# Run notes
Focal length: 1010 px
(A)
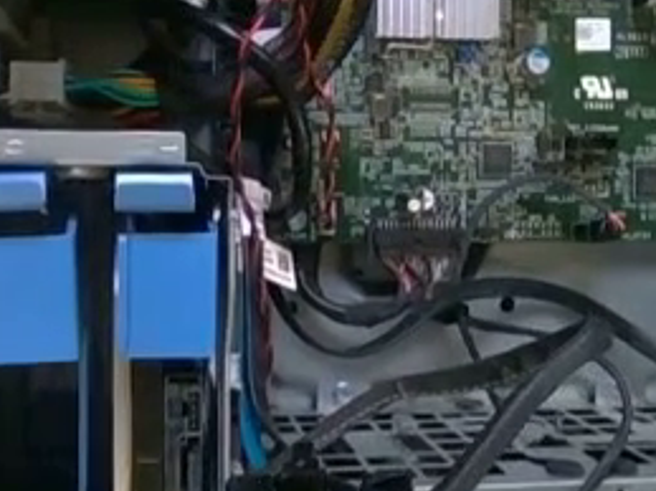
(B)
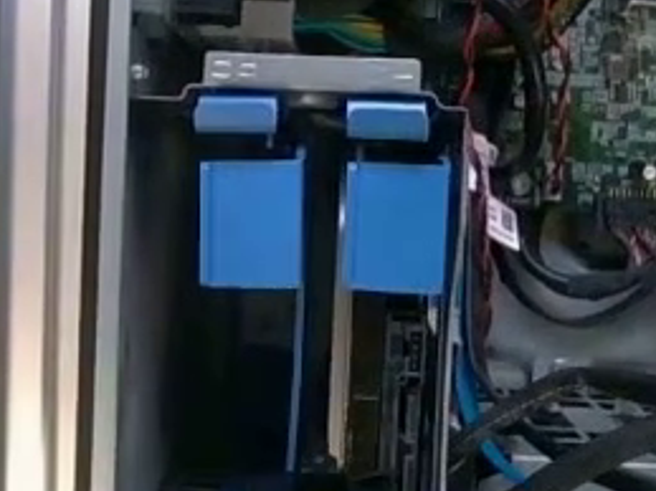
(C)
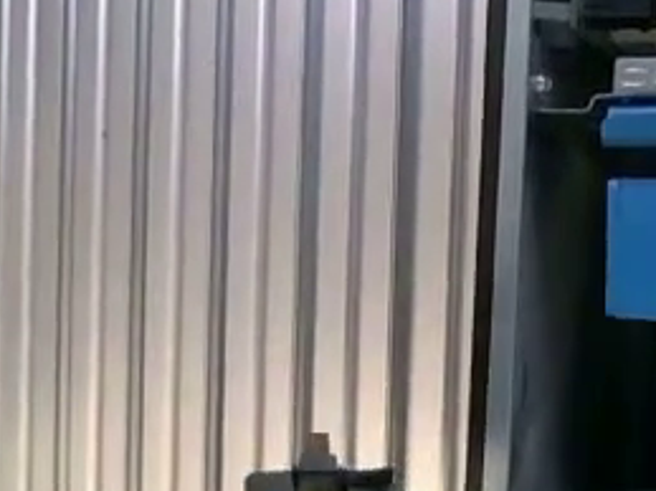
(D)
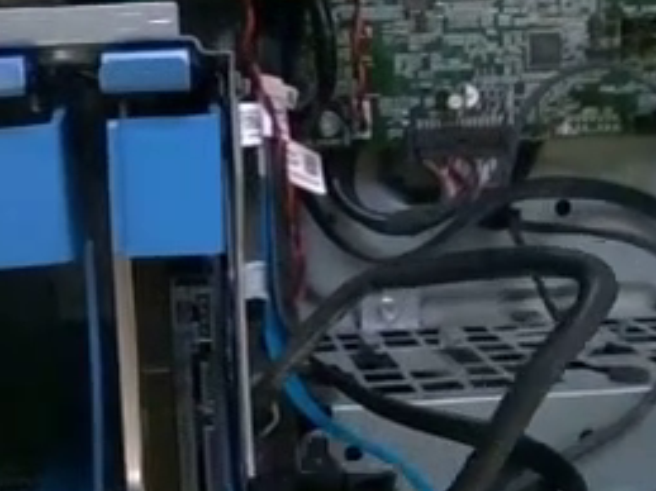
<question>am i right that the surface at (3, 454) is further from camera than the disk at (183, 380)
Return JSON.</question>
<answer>{"answer": true}</answer>
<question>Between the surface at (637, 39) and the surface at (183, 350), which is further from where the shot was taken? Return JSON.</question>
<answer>{"answer": "surface at (637, 39)"}</answer>
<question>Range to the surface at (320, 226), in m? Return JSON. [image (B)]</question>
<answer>{"answer_m": 0.217}</answer>
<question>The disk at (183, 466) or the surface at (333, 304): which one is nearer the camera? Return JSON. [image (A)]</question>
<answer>{"answer": "disk at (183, 466)"}</answer>
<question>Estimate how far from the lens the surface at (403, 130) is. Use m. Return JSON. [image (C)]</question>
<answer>{"answer_m": 0.373}</answer>
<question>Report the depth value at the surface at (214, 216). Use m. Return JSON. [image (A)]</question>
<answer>{"answer_m": 0.212}</answer>
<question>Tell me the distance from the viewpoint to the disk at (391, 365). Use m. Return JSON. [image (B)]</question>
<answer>{"answer_m": 0.212}</answer>
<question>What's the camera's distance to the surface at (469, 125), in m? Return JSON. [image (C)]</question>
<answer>{"answer_m": 0.363}</answer>
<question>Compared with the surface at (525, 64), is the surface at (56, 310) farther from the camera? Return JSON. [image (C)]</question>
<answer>{"answer": true}</answer>
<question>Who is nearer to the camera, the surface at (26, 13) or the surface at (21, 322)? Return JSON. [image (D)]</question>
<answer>{"answer": "surface at (26, 13)"}</answer>
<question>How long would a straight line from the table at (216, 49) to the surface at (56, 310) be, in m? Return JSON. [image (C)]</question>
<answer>{"answer_m": 0.137}</answer>
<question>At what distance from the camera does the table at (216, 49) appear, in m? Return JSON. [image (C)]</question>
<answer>{"answer_m": 0.401}</answer>
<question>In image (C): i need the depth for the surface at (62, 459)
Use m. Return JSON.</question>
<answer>{"answer_m": 0.441}</answer>
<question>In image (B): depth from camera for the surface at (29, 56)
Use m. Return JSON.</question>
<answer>{"answer_m": 0.358}</answer>
